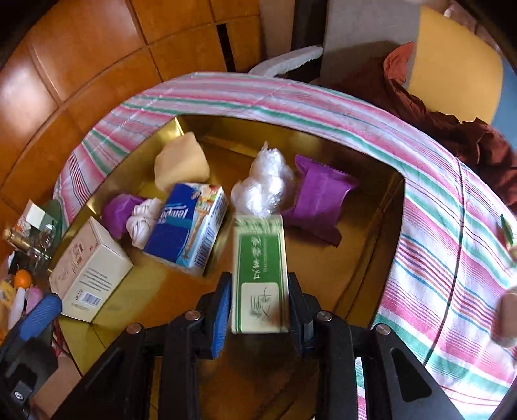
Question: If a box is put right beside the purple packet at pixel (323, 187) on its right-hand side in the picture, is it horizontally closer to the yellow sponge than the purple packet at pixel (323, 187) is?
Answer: no

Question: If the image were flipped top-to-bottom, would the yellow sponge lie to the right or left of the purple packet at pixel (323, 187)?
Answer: left

